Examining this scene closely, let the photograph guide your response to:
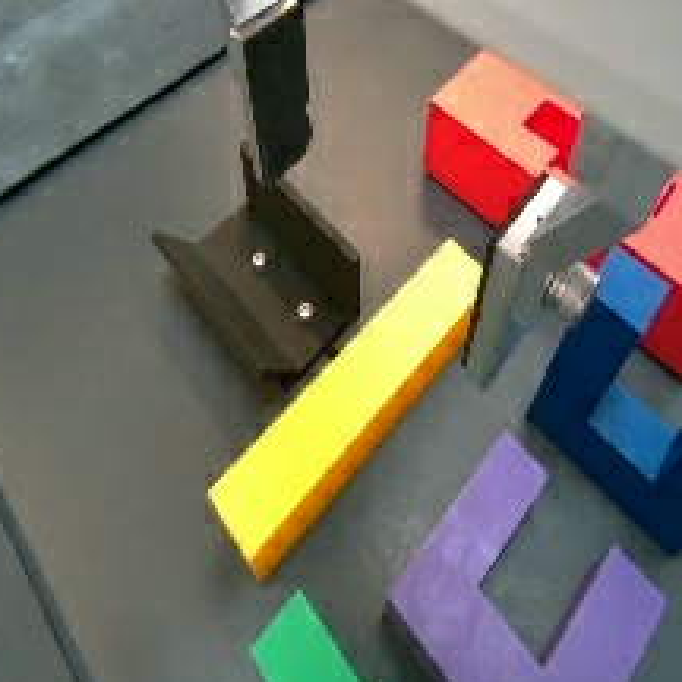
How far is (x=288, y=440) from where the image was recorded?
27.4 centimetres

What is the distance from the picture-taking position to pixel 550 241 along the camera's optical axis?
103mm

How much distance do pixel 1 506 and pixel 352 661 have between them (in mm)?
224

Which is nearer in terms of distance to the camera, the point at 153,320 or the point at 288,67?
the point at 288,67

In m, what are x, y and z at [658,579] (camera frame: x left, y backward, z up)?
(-0.181, -0.275, -0.102)

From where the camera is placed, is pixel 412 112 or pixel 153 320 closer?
pixel 153 320

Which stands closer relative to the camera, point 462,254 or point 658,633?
point 658,633

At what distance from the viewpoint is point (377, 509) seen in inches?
11.61

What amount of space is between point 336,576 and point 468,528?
0.254 ft

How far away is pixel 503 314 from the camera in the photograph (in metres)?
0.117

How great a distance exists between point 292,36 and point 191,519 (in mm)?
223

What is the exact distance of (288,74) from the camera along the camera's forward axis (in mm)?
151

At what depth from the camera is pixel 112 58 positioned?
1.450ft

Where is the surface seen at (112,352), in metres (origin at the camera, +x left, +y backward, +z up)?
(0.161, -0.347, -0.006)

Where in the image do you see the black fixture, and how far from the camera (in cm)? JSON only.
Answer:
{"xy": [263, 285], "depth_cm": 36.1}

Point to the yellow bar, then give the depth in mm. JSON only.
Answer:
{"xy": [348, 412], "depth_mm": 281}

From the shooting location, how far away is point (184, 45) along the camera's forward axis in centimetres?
47.2

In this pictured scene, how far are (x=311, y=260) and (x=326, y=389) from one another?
0.094 m

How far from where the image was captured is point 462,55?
19.40 inches
